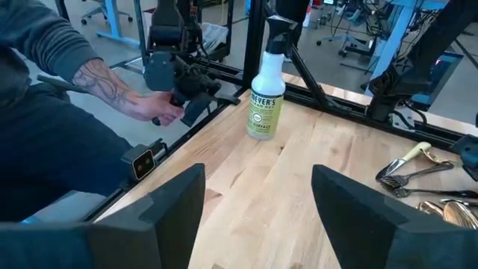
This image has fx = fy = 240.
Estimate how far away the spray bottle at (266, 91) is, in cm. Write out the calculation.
Actual size: about 24.3 cm
Edge pixels: (256, 138), (283, 18)
Size in pixels = sqrt((283 - 256)^2 + (138 - 18)^2) = 123 px
Distance = focal length * actual size / size in pixels = 240 * 24.3 / 123 = 47.4 cm
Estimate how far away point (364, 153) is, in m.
0.531
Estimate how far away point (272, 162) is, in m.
0.483
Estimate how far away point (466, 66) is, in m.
3.201
